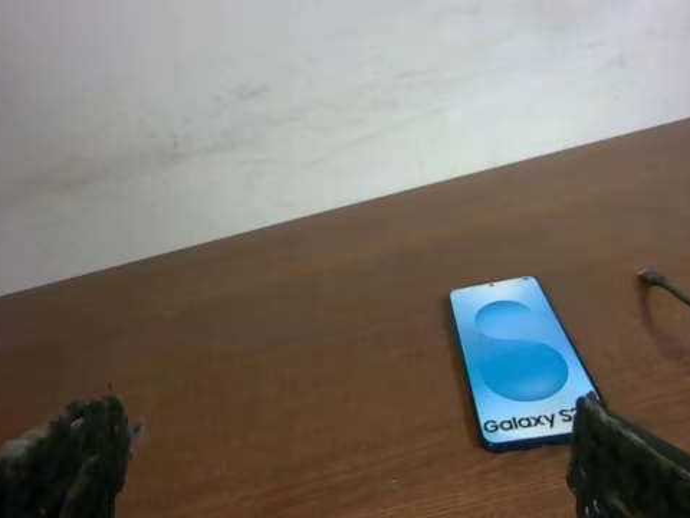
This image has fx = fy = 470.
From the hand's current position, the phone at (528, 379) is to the right.
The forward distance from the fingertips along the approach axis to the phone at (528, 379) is seventeen centimetres.
